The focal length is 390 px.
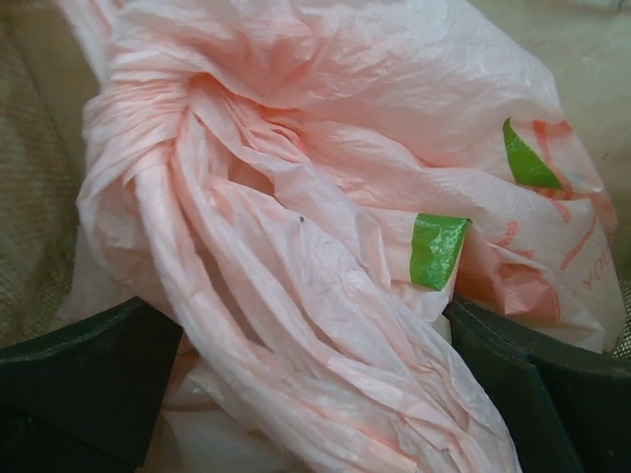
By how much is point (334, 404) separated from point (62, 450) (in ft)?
0.200

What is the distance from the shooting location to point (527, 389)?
2.55 inches

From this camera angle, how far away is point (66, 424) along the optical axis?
0.280 feet

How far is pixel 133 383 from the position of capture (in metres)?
0.112

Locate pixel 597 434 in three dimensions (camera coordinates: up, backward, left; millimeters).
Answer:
(-26, -51, -37)

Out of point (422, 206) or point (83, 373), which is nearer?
point (83, 373)

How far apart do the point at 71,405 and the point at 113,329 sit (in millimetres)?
21

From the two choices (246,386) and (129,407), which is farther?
(129,407)

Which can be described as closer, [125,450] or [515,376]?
[515,376]

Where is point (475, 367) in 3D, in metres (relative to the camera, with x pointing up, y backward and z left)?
(-0.028, -0.086, -0.035)

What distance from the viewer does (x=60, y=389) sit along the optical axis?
0.084 metres

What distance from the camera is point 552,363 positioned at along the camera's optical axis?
0.064 metres

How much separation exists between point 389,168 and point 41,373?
9.9 centimetres

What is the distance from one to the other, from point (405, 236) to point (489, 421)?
0.166ft

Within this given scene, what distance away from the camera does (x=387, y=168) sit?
0.378ft

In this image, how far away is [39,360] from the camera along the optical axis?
79 millimetres

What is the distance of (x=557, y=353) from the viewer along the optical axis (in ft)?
0.236
